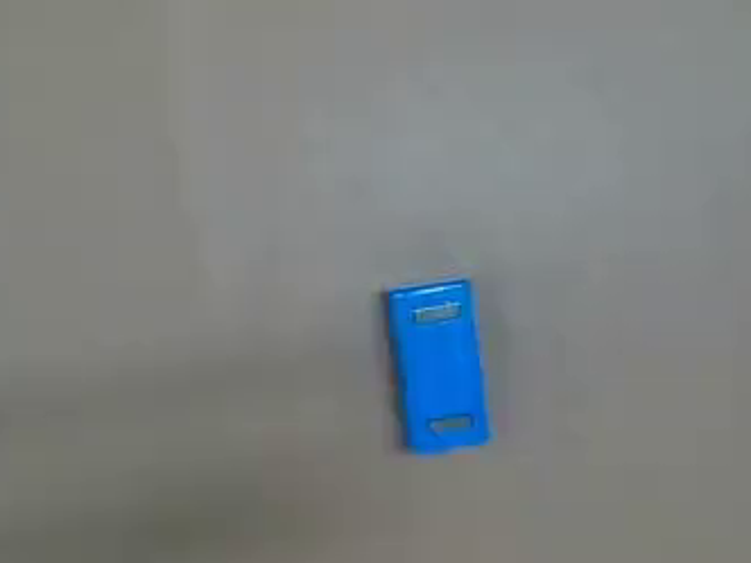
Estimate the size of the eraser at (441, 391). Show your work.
Physical span: about 11.1 cm
Opposite edges: (427, 283), (449, 452)
Span in pixels = sqrt((449 - 427)^2 + (452 - 283)^2) = 170 px
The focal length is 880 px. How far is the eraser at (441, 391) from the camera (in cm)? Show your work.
Depth = focal length * physical span / span in pixels = 880 * 11.1 / 170 = 57.5 cm
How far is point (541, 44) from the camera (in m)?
0.571
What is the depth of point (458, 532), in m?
0.607
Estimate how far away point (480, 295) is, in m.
0.588
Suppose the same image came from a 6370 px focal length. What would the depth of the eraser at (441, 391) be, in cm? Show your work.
Depth = focal length * physical span / span in pixels = 6370 * 11.1 / 170 = 415.9 cm
